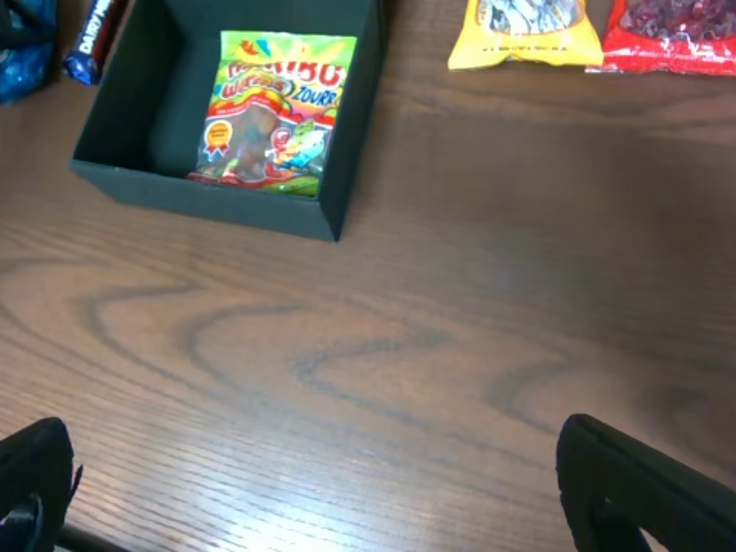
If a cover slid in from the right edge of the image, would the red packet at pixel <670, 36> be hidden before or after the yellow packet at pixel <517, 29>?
before

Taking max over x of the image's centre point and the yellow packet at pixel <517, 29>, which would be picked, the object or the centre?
the object

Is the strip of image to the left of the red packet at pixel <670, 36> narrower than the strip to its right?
no

